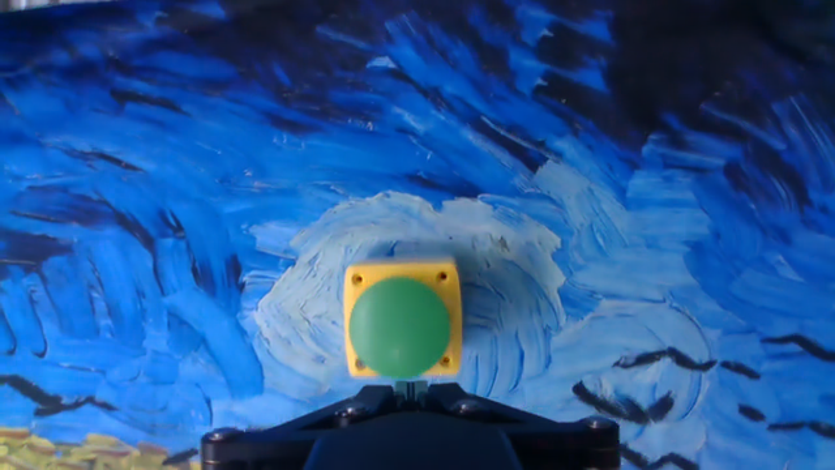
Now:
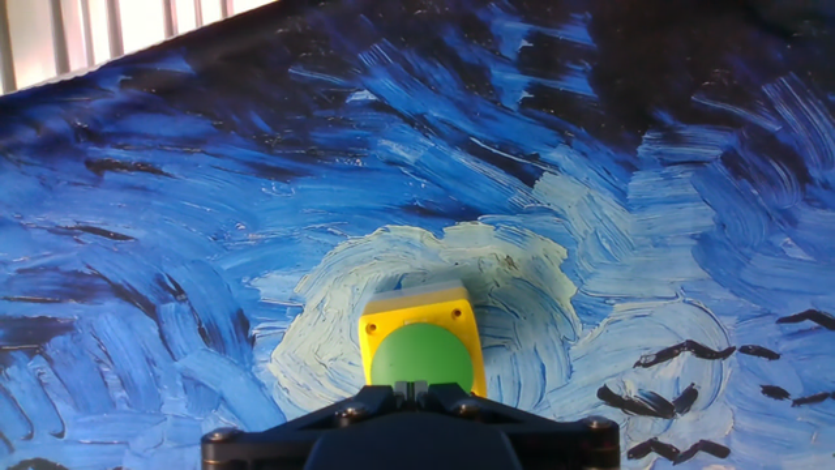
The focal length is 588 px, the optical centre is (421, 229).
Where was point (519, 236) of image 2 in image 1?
[516, 220]
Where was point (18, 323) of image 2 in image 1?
[20, 238]
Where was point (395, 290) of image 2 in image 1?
[388, 256]
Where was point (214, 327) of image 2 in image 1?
[207, 268]
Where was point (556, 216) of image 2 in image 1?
[554, 204]
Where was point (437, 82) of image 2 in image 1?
[456, 59]
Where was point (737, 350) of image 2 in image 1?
[718, 364]
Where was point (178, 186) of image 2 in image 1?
[194, 125]
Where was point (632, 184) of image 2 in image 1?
[632, 183]
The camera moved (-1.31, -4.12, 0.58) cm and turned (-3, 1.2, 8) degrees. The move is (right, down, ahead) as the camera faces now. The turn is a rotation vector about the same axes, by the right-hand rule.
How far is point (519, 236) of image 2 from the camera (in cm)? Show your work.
Match in image 1: (516, 220)
Lens distortion: small
Without the rotation = (516, 220) rotated by (3, -1.2, -8) degrees = (499, 177)
Parallax in y = 177 − 236 = -59 px
Pixels from centre = 177 − 229 = -52 px
Depth = (focal length × move down − pixels from centre × move ahead) ÷ parallax = (588 × (-4.12) − (-52) × 0.58) ÷ (-59) = (-2422.56 − (-30.16)) ÷ (-59) = -2392.4 ÷ (-59) = 40.5 cm
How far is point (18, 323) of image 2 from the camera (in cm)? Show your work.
Match in image 1: (20, 238)
Lens distortion: small
Without the rotation = (20, 238) rotated by (3, -1.2, -8) degrees = (6, 265)
Parallax in y = 265 − 323 = -58 px
Pixels from centre = 265 − 229 = 36 px
Depth = (focal length × move down − pixels from centre × move ahead) ÷ parallax = (588 × (-4.12) − 36 × 0.58) ÷ (-58) = (-2422.56 − 20.88) ÷ (-58) = -2443.44 ÷ (-58) = 42.1 cm
